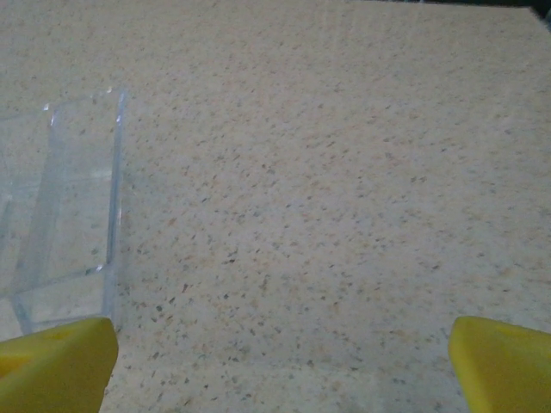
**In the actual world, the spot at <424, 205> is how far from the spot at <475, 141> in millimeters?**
roughly 83 millimetres

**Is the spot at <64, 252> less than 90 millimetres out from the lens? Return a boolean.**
false

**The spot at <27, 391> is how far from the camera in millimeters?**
roughly 64 millimetres

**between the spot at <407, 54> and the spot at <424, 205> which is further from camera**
the spot at <407, 54>

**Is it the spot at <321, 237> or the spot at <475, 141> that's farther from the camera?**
the spot at <475, 141>

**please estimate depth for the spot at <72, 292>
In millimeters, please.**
roughly 168 millimetres

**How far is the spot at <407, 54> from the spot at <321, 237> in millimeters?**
roughly 230 millimetres

